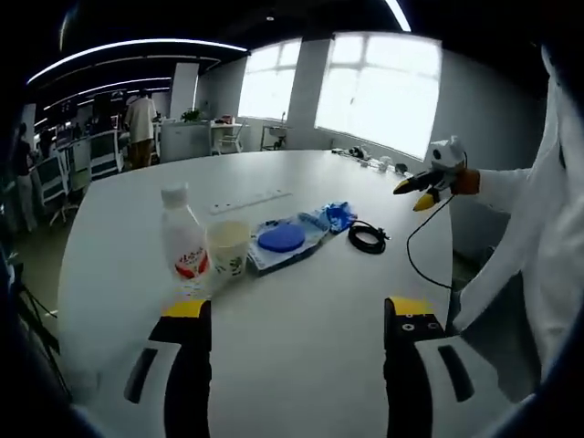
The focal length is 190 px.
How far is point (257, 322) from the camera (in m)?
0.237
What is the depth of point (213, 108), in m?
4.703
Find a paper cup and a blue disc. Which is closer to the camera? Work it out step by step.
Paper cup: pixel (228, 237), depth ≈ 27.4 cm
Blue disc: pixel (286, 237), depth ≈ 40.7 cm
Compare the depths: 27.4 < 40.7
Closer to the camera: paper cup
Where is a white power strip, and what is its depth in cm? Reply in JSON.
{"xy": [258, 198], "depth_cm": 58.0}
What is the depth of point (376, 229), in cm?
53.3
